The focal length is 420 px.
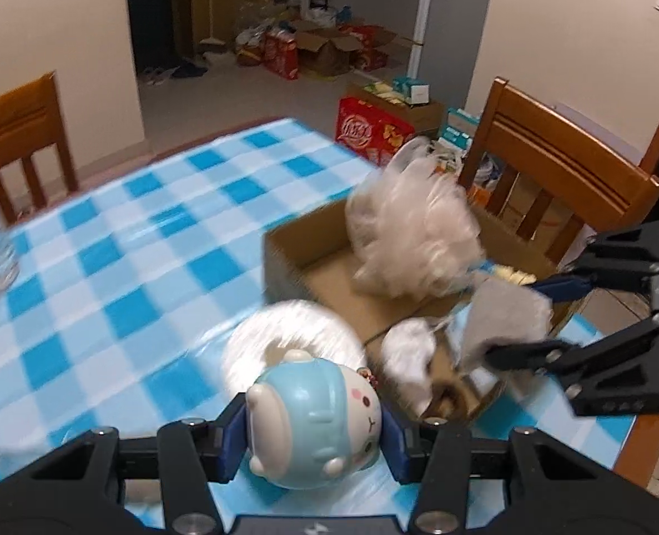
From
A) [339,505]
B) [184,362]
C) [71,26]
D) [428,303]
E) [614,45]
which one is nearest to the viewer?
[339,505]

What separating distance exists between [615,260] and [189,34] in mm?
3947

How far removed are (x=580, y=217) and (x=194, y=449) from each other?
0.790 metres

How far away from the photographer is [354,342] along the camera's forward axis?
0.291 metres

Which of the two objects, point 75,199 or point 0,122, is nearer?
point 75,199

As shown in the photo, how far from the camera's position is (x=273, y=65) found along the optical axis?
10.058ft

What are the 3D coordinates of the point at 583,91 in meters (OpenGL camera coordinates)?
(1.029, 0.738, -1.348)

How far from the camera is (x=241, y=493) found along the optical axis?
0.292m

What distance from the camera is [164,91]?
2722 mm

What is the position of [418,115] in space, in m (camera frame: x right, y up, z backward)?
(0.410, 0.709, -1.801)

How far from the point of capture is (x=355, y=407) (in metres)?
0.127

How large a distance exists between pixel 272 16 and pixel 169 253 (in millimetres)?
3660

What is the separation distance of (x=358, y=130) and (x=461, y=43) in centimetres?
76.9

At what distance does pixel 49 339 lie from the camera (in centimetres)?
37.1

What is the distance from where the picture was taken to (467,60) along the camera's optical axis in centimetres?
191.8

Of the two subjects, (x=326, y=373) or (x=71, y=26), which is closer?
(x=326, y=373)

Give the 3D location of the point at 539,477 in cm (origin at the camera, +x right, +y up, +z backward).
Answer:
(4.3, -4.1, -6.8)

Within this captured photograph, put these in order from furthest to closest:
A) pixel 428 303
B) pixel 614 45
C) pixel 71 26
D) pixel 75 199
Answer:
1. pixel 71 26
2. pixel 614 45
3. pixel 75 199
4. pixel 428 303

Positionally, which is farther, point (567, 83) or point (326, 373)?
point (567, 83)

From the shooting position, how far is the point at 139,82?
2855 millimetres

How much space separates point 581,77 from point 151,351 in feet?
5.753

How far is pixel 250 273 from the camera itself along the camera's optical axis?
0.465 meters

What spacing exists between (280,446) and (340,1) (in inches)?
193.55
